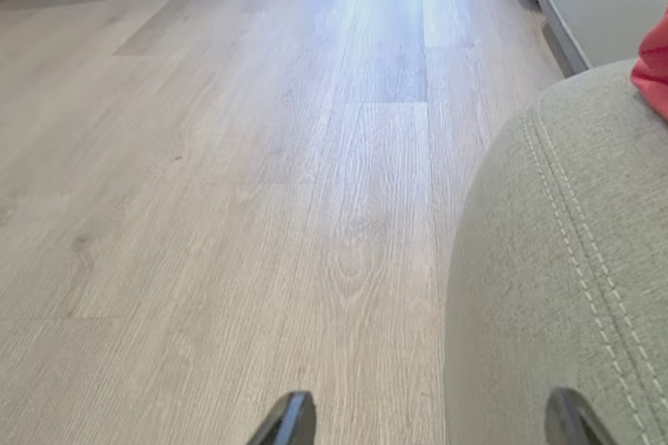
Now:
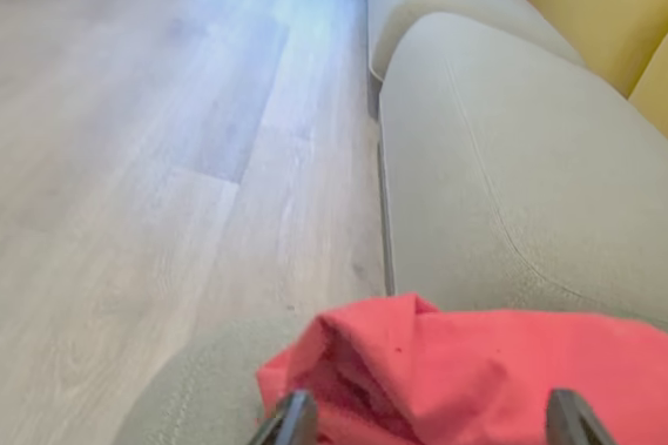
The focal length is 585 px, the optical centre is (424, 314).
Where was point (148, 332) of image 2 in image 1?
[397, 239]
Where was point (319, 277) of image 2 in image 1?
hidden
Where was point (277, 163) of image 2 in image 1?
[454, 75]
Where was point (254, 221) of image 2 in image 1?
[453, 128]
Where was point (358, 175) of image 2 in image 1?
[535, 62]
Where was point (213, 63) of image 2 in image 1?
[364, 12]
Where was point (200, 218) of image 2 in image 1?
[404, 138]
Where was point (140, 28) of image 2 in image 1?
[292, 6]
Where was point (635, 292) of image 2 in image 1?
out of view
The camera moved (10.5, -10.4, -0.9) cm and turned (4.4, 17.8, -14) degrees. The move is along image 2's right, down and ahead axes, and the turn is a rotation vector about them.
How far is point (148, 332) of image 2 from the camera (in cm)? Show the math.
Match in image 1: (397, 239)
Lens distortion: small
With the camera's turn undone = (397, 239) rotated by (-4.4, -17.8, 14) degrees = (224, 253)
Disparity in y = 253 - 332 = -79 px
Pixels from centre = 253 - 314 = -61 px
Depth = (focal length * move down - pixels from centre * move ahead) / disparity = (585 * (-10.4) - (-61) * (-0.9)) / (-79) = (-6084 - 54.9) / (-79) = -6138.9 / (-79) = 77.7 cm
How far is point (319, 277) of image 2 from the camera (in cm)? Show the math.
Match in image 1: hidden, so can't triangulate
Depth ≈ 99.9 cm
